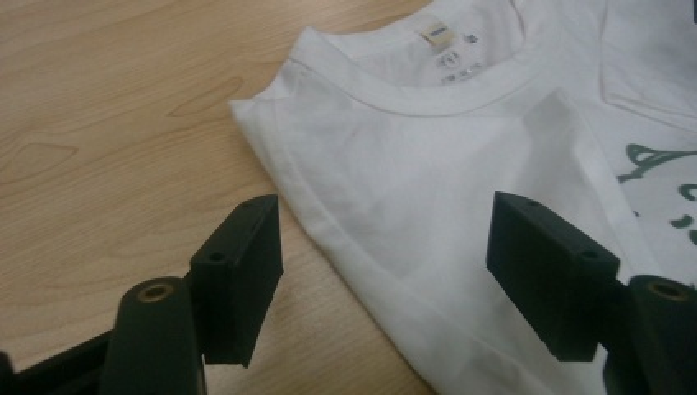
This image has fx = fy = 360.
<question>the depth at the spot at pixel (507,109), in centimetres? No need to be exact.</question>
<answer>Looks like 17 centimetres.</answer>
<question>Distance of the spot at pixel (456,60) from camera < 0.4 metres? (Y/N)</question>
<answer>Y</answer>
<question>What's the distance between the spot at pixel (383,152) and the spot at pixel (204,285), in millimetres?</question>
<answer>Roughly 96 millimetres.</answer>
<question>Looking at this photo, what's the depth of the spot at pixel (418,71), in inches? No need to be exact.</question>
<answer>The depth is 7 inches.</answer>
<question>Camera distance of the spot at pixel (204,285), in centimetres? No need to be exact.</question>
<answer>It's 7 centimetres away.</answer>
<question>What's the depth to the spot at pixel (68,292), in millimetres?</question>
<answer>Around 123 millimetres.</answer>
